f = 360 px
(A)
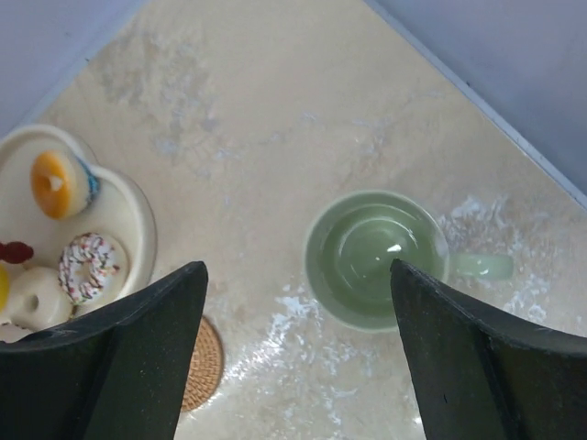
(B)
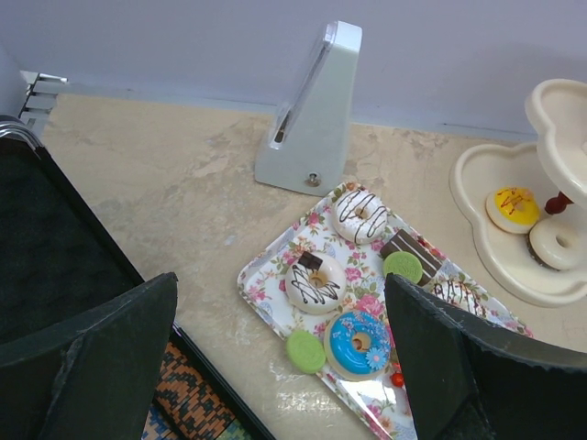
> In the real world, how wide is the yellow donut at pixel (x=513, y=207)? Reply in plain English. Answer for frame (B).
A gripper closing on the yellow donut at pixel (x=513, y=207) needs an opening of about 2.9 in.
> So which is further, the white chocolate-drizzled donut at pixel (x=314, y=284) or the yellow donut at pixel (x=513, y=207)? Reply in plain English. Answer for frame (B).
Of the two, the white chocolate-drizzled donut at pixel (x=314, y=284) and the yellow donut at pixel (x=513, y=207), the farther is the yellow donut.
